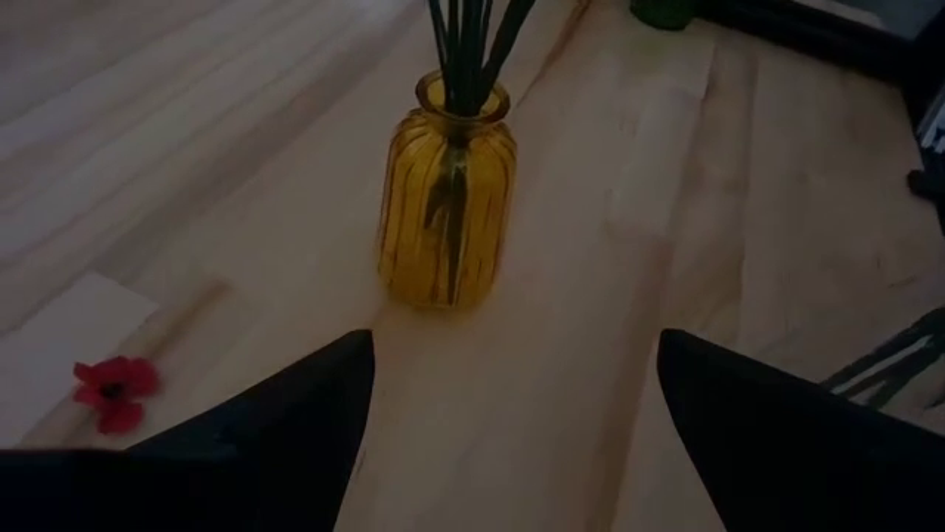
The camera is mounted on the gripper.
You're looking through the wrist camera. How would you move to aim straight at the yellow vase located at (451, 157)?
left 0.8 in and up 1.2 in

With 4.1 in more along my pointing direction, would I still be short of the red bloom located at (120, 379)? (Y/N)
N

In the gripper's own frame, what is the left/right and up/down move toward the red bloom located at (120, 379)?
left 6.5 in and down 2.3 in

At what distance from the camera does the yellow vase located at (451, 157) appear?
7.7 in

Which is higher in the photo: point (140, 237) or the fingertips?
point (140, 237)

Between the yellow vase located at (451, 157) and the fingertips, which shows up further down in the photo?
the fingertips

